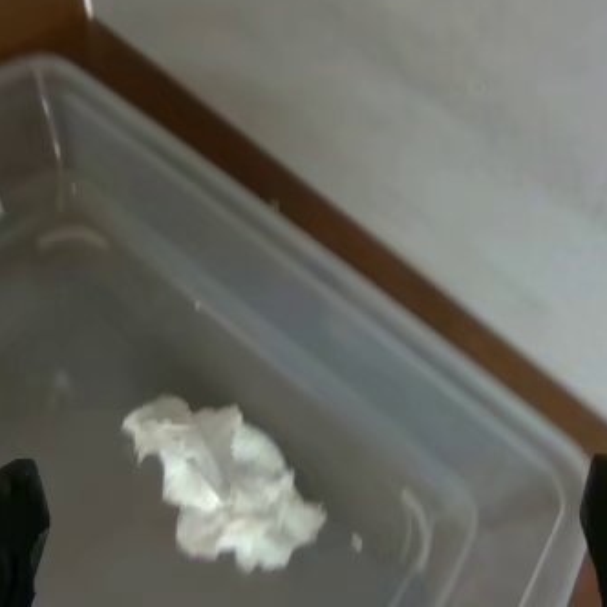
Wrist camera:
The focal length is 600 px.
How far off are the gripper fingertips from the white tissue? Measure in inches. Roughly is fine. 8 inches
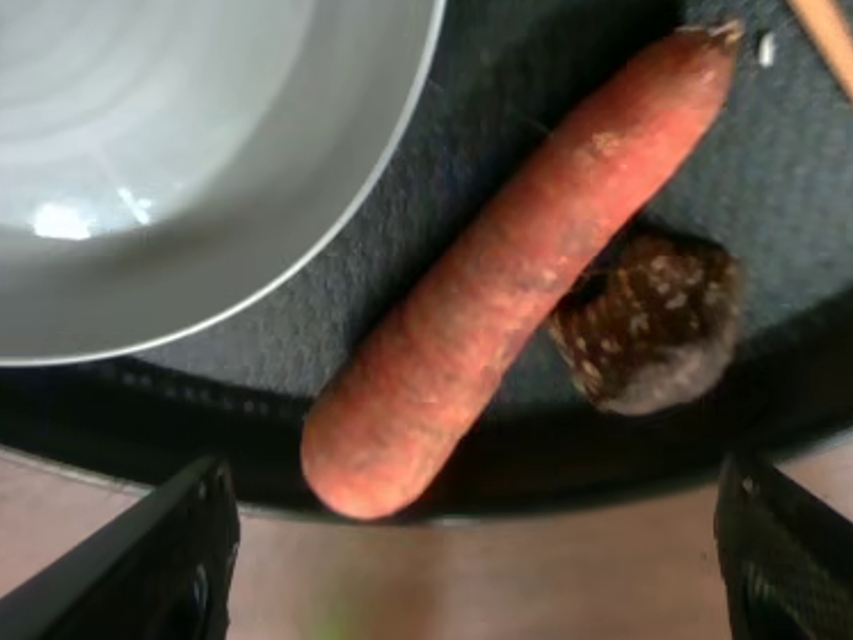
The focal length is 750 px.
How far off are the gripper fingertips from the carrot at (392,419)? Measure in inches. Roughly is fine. 2 inches
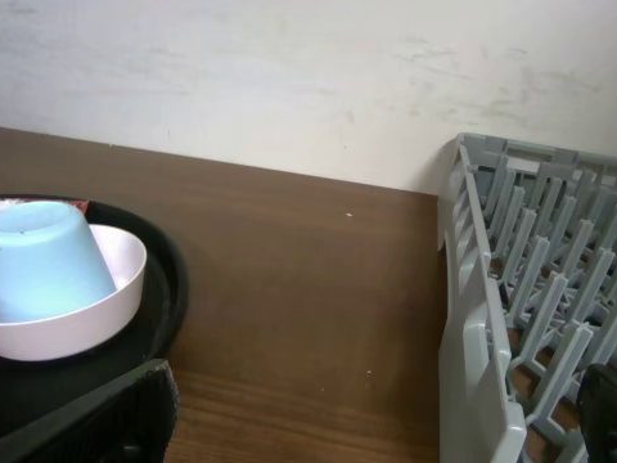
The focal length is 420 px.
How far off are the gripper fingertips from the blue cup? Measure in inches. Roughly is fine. 10 inches
